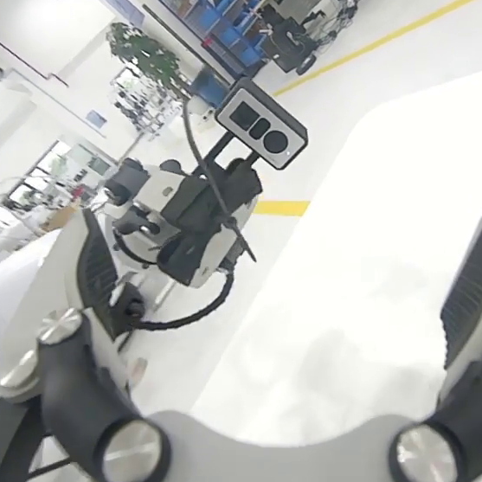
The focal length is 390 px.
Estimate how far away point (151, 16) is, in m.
4.963
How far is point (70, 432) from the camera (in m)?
0.063
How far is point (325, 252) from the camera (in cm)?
51.7
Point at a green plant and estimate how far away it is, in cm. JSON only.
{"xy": [129, 42], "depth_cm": 540.2}
